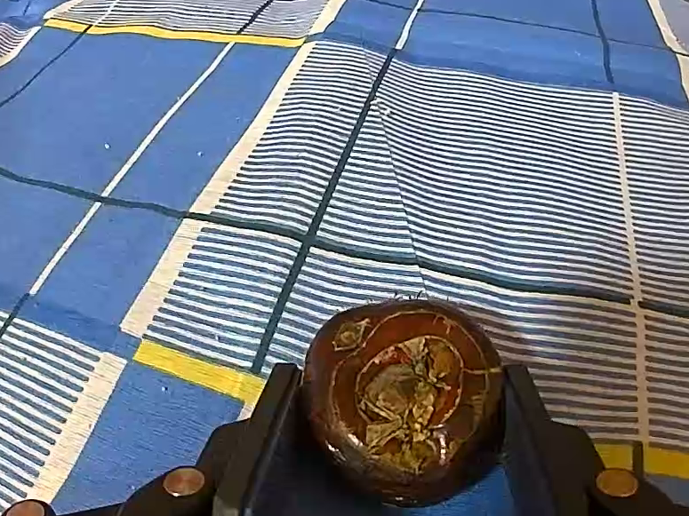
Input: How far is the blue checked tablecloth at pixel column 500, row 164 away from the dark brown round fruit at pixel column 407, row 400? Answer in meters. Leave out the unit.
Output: 0.101
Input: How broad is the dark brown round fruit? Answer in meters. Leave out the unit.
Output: 0.040
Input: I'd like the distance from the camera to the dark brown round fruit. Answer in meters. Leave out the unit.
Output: 0.102
